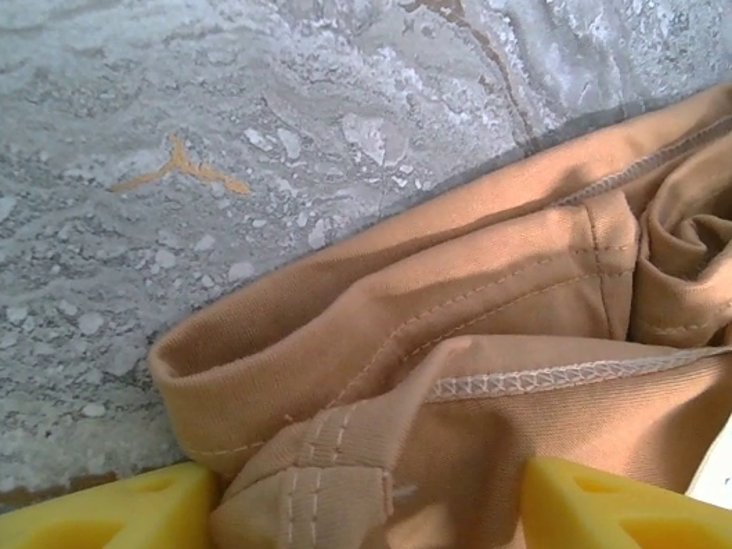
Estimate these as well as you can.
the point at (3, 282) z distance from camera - 8 cm
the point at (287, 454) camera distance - 8 cm
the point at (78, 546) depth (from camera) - 7 cm
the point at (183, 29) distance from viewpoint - 9 cm
